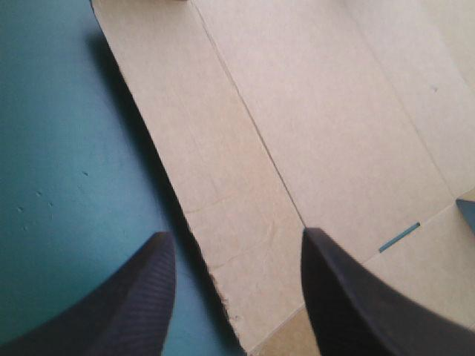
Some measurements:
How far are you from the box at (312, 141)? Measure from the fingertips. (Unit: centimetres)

22.3 cm

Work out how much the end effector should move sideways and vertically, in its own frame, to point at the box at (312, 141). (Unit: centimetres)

right by 6.9 cm; down by 2.9 cm

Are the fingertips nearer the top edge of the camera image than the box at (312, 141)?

no

